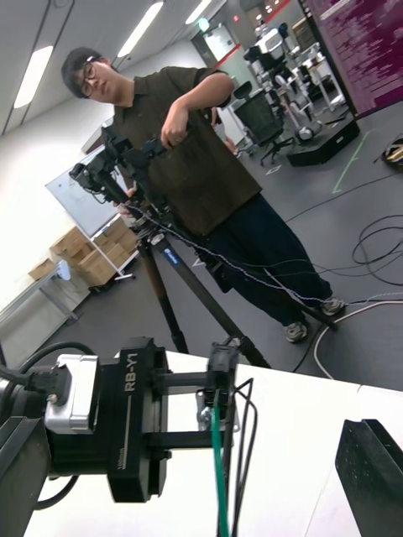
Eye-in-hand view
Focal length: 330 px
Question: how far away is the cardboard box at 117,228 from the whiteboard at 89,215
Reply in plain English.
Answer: A straight line from the whiteboard at 89,215 to the cardboard box at 117,228 would be 45.9 cm long.

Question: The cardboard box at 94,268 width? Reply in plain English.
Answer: Width-wise, the cardboard box at 94,268 comes in at 44.4 cm.

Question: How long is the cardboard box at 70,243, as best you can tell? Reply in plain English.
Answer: Measured end to end, the cardboard box at 70,243 is approximately 44.2 cm.

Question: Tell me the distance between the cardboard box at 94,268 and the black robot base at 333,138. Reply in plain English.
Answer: Going straight from the cardboard box at 94,268 to the black robot base at 333,138 covers 339.4 cm.

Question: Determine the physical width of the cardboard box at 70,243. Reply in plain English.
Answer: The cardboard box at 70,243 has a width of 28.1 cm.

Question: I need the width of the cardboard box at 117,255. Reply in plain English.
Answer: The real-world width of the cardboard box at 117,255 is close to 25.6 cm.

